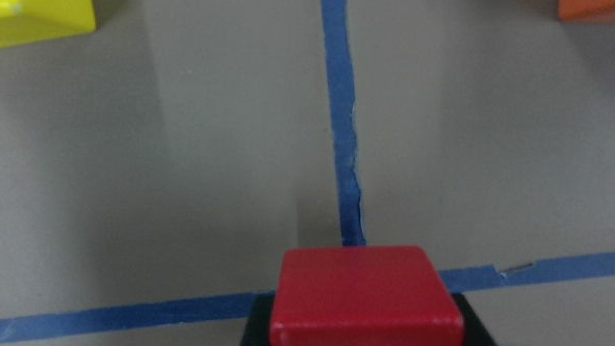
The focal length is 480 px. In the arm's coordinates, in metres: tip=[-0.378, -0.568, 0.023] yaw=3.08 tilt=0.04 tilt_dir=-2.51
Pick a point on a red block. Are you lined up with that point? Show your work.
Red block: at (366, 319)
Going straight down, the gripper lands at: (357, 320)
Offset right in the picture ≈ 0.000 m
Offset up in the picture ≈ 0.012 m
Picture right, in the arm's axes = (cos(yaw), sin(yaw)) = (cos(3.08), sin(3.08)) = (-0.998, 0.062)
Picture up, in the arm's axes = (-sin(yaw), cos(yaw)) = (-0.062, -0.998)
Move = offset right · picture right + offset up · picture up = 0.000 · (-0.998, 0.062) + 0.012 · (-0.062, -0.998) = (-0.001, -0.012) m
Goal = tip + move = (-0.378, -0.568) + (-0.001, -0.012) = (-0.379, -0.580) m
Length of the move = √((-0.001)² + (-0.012)²) = 0.012 m
Lined up (within 0.02 m)? 0.012 < 0.02, so yes
